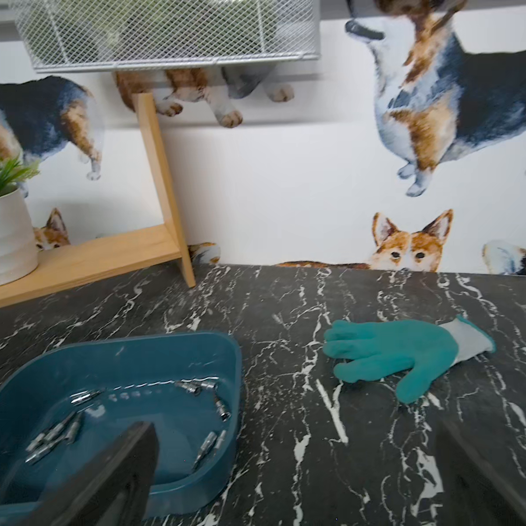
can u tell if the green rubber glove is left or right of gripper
Right

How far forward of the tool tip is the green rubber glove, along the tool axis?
241 mm

